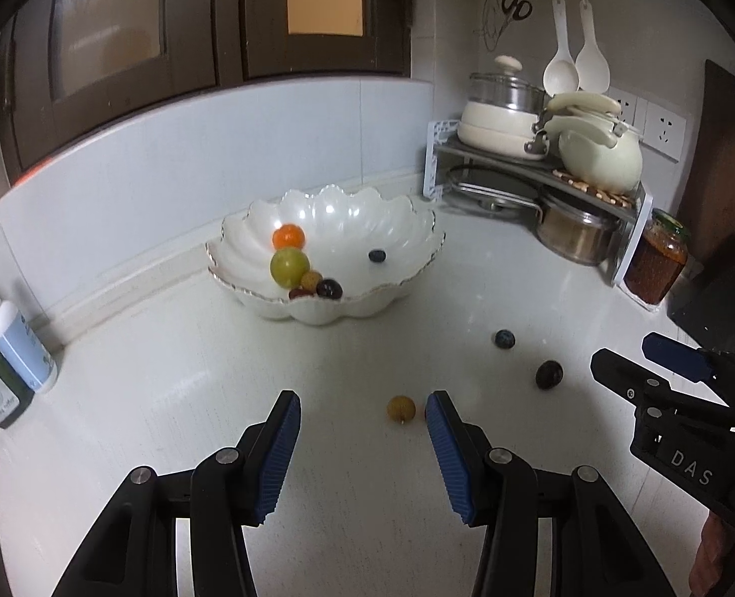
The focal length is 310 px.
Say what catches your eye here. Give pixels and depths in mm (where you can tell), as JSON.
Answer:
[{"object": "tan fruit", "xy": [401, 408], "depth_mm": 233}, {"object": "dark plum", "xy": [549, 375], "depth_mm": 249}, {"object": "blueberry", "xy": [505, 338], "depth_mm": 296}, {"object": "orange fruit", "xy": [288, 238], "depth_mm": 415}, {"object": "white scalloped bowl", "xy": [247, 284]}, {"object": "green fruit", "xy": [289, 268], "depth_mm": 346}]

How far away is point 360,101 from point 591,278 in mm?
486

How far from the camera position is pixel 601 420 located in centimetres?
22.3

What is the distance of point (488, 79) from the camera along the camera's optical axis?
15.44 inches

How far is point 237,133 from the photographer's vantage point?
14.34 inches

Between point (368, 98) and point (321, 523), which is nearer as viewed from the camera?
point (321, 523)

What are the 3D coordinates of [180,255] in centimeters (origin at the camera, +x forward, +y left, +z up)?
(38.8, 27.1, 6.7)

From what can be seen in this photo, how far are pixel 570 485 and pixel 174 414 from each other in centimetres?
30.4

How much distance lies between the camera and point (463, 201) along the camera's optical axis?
0.62 metres

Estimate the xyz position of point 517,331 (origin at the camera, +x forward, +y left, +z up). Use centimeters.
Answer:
(32.1, -17.0, -3.5)

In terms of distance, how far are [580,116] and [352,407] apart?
0.53m

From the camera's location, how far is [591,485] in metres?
0.05

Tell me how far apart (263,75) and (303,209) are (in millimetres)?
248

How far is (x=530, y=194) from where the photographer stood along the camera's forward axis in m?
0.53

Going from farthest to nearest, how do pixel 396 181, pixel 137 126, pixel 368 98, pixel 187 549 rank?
pixel 396 181 → pixel 368 98 → pixel 137 126 → pixel 187 549

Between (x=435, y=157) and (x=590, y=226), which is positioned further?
(x=435, y=157)

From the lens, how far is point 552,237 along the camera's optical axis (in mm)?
455

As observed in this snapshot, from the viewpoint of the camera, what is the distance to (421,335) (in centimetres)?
31.9
